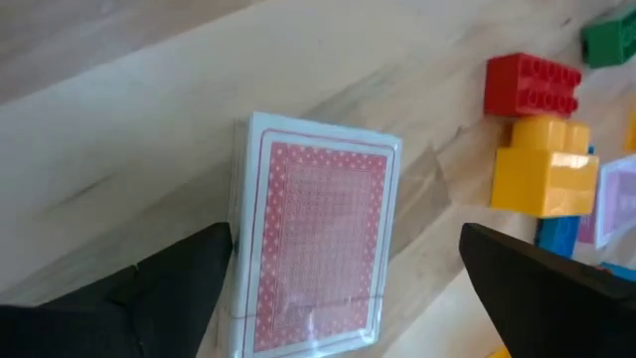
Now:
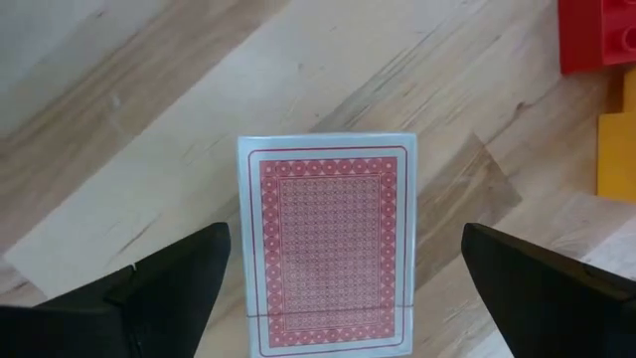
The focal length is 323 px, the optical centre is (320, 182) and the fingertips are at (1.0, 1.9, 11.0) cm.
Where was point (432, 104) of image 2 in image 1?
[404, 115]
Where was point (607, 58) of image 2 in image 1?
[518, 107]
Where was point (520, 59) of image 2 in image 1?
[463, 94]
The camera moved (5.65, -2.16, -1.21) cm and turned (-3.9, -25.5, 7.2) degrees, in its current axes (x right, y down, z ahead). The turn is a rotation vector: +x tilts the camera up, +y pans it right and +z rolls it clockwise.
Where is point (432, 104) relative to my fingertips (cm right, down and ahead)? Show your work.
In image 1: (404, 115)
Lens distortion: small
Corrected for the turn = (404, 115) rotated by (3.9, 25.5, -7.2) degrees = (581, 47)
Disparity in x = 581 - 432 = 149 px
Pixels from centre = 581 - 320 = 261 px
Depth = (focal length * move right - pixels from centre * move ahead) / disparity = (323 * 5.65 - 261 * (-1.21)) / 149 = (1824.95 - (-315.81)) / 149 = 2140.76 / 149 = 14.4 cm
Right of the camera = (x - centre x) * depth / focal length = (432 - 320) * 14.4 / 323 = 5.0 cm
Down from the camera = (y - centre y) * depth / focal length = (104 - 182) * 14.4 / 323 = -3.5 cm
From the fingertips = (right, down, depth) - fingertips = (5.0, -3.5, 14.4) - (1.0, 1.9, 11.0) = (4.0, -5.4, 3.4) cm
If I closed now, would that point be between the fingertips? no
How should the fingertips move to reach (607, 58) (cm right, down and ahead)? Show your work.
In image 1: (518, 107)
Lens distortion: small
Corrected for the turn = (518, 107) rotated by (3.9, 25.5, -7.2) degrees = (806, -18)
Disparity in x = 806 - 607 = 199 px
Pixels from centre = 806 - 320 = 486 px
Depth = (focal length * move right - pixels from centre * move ahead) / disparity = (323 * 5.65 - 486 * (-1.21)) / 199 = (1824.95 - (-588.06)) / 199 = 2413.01 / 199 = 12.1 cm
Right of the camera ~ 10.9 cm
Down from the camera ~ -4.7 cm
From the fingertips = (right, down, depth) - fingertips = (10.9, -4.7, 12.1) - (1.0, 1.9, 11.0) = (9.9, -6.6, 1.1) cm
If I closed now, would that point be between the fingertips? no
